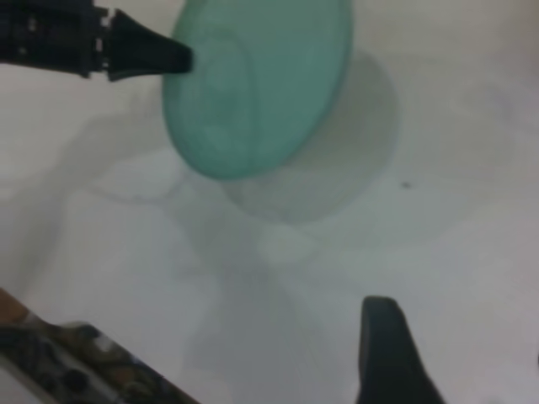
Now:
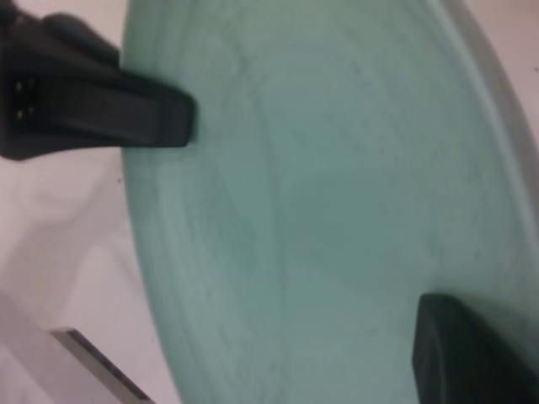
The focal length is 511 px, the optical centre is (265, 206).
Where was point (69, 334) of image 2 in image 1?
[81, 329]
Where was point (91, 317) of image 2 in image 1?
[105, 315]
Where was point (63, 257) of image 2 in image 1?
[76, 262]
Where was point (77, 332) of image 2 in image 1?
[89, 327]
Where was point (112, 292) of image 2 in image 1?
[128, 294]
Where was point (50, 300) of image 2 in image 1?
[60, 299]
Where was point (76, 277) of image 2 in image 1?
[89, 280]
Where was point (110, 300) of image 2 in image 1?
[126, 300]
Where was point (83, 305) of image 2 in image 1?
[97, 304]
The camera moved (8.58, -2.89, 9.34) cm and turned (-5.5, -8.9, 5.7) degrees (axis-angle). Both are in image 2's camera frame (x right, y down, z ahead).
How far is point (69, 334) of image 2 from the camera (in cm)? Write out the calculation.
Match in image 1: (81, 329)
Lens distortion: small
Without the rotation = (81, 329) rotated by (5.5, 8.9, -5.7) degrees = (179, 287)
Shift in x = 179 − 69 = 110 px
Pixels from centre = 179 − 265 = -86 px
Depth = (focal length × move right − pixels from centre × move ahead) / shift = (511 × 8.58 − (-86) × 9.34) / 110 = (4384.38 − (-803.24)) / 110 = 5187.62 / 110 = 47.2 cm
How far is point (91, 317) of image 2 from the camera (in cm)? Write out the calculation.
Match in image 1: (105, 315)
Lens distortion: small
Without the rotation = (105, 315) rotated by (5.5, 8.9, -5.7) degrees = (199, 272)
Shift in x = 199 − 91 = 108 px
Pixels from centre = 199 − 265 = -66 px
Depth = (focal length × move right − pixels from centre × move ahead) / shift = (511 × 8.58 − (-66) × 9.34) / 108 = (4384.38 − (-616.44)) / 108 = 5000.82 / 108 = 46.3 cm
